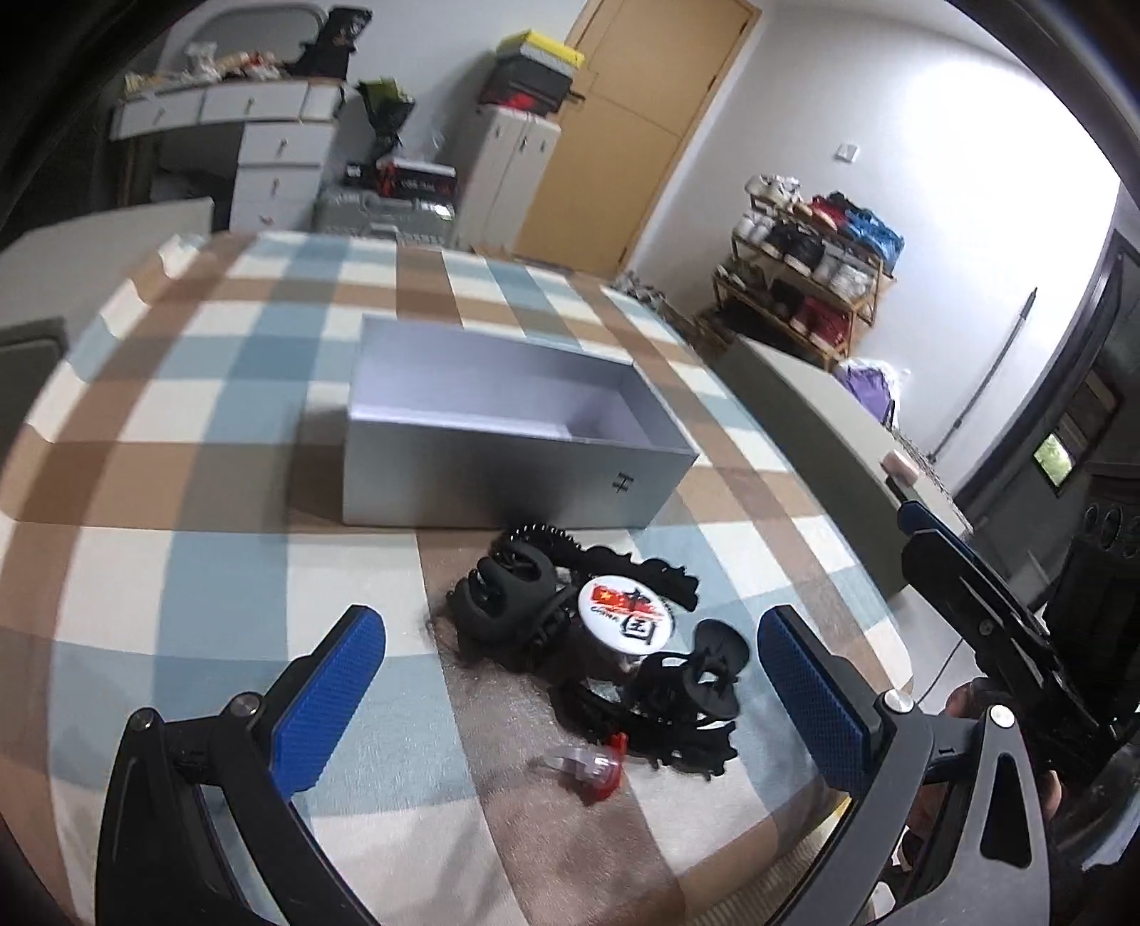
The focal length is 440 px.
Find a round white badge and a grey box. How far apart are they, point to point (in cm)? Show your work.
Round white badge: pixel (627, 618), depth ≈ 17.4 cm
Grey box: pixel (469, 429), depth ≈ 17.6 cm
Offset across the image ≈ 10.1 cm
Depth offset = 17.6 - 17.4 = 0.2 cm
Distance = sqrt(offset across the image^2 + depth offset^2) = sqrt(10.1^2 + 0.2^2) = 10.1 cm
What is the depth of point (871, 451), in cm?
49.4
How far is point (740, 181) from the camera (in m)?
1.726
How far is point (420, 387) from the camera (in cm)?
25.6
